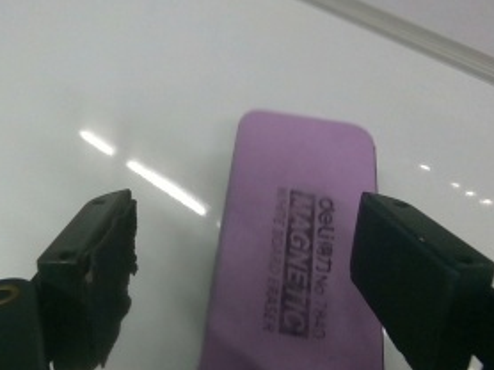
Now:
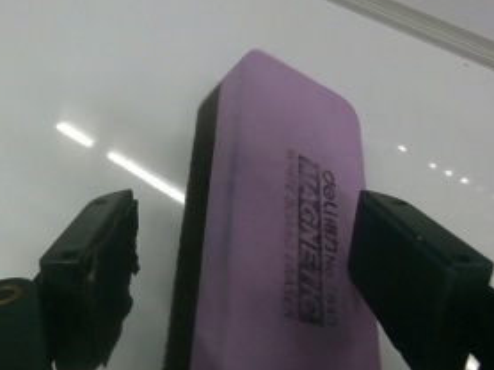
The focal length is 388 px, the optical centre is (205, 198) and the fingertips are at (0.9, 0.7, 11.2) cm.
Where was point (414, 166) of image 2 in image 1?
[437, 185]
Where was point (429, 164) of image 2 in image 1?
[452, 184]
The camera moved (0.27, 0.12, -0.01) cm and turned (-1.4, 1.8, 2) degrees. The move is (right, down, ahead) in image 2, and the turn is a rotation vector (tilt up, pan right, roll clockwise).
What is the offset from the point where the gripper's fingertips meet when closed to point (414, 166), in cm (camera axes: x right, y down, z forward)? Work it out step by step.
Same point in image 1: (437, 185)
Lens distortion: small
Corrected for the turn = (437, 185) rotated by (1.4, -1.8, -2) degrees = (420, 168)
Shift in x = 420 - 414 = 6 px, too small to triangulate
Estimated depth ≈ 15.8 cm
Right of the camera = (x - centre x) · depth / focal length = (414 - 205) · 15.8 / 388 = 8.5 cm
Down from the camera = (y - centre y) · depth / focal length = (166 - 198) · 15.8 / 388 = -1.3 cm
From the fingertips = (right, down, depth) - fingertips = (8.5, -1.3, 15.8) - (0.9, 0.7, 11.2) = (7.6, -2.0, 4.6) cm
Between the fingers? no
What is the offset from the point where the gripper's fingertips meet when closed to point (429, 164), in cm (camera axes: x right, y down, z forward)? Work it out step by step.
Same point in image 1: (452, 184)
Lens distortion: small
Corrected for the turn = (452, 184) rotated by (1.4, -1.8, -2) degrees = (435, 167)
Shift in x = 435 - 429 = 6 px, too small to triangulate
Estimated depth ≈ 15.8 cm
Right of the camera = (x - centre x) · depth / focal length = (429 - 205) · 15.8 / 388 = 9.1 cm
Down from the camera = (y - centre y) · depth / focal length = (164 - 198) · 15.8 / 388 = -1.4 cm
From the fingertips = (right, down, depth) - fingertips = (9.1, -1.4, 15.8) - (0.9, 0.7, 11.2) = (8.2, -2.1, 4.6) cm
Between the fingers? no
